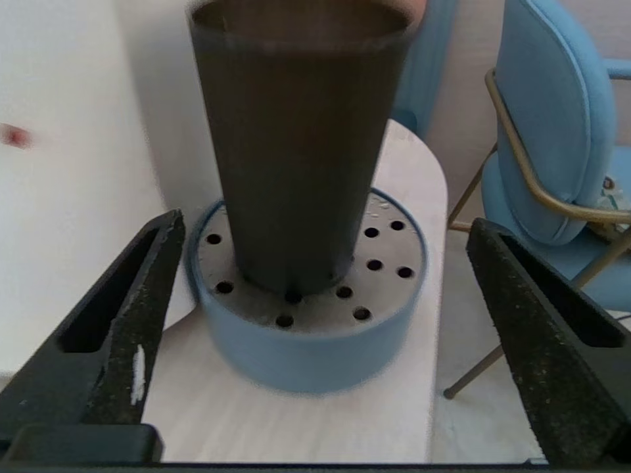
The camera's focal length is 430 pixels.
- What's the 3D distance the spot at pixel 152,190 to the cup at 292,152 in meters? Round it. Use a full sentence.
- The distance separating the spot at pixel 152,190 and the cup at 292,152 is roughly 0.07 m.
- Is the spot at pixel 461,81 at a shallower depth than the cup at 292,152? (yes/no)
- No
- distance camera the spot at pixel 279,257
Use meters. Round it. Use a full sentence.
- Measured from the camera, the spot at pixel 279,257 is 0.18 m away.
- What's the range from the camera to the spot at pixel 212,258 in meters? Round it. Use a full sentence.
- From where the picture was taken, the spot at pixel 212,258 is about 0.21 m away.
- From this vantage point, how far off is the spot at pixel 152,190 in meters? Round it. Use a full sentence.
- Measured from the camera, the spot at pixel 152,190 is 0.17 m away.
- In three-dimensional space, how far apart are the spot at pixel 461,81 and the spot at pixel 196,161 in meters? Round it. Use a full sentence.
- A straight line from the spot at pixel 461,81 to the spot at pixel 196,161 would be 1.12 m long.
